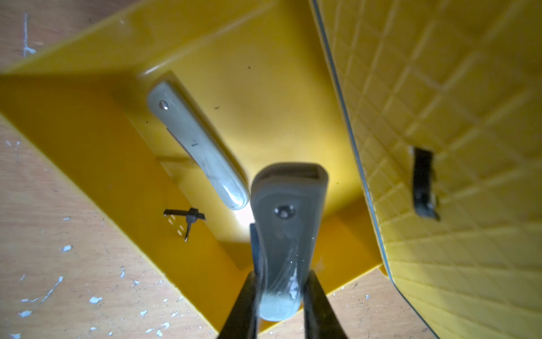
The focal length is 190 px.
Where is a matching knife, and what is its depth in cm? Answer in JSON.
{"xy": [197, 147], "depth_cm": 14.2}
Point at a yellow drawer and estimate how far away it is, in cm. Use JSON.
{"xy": [88, 132], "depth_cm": 9.6}
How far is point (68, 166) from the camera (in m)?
0.080
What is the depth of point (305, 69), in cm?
14.8
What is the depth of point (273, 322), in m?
0.143
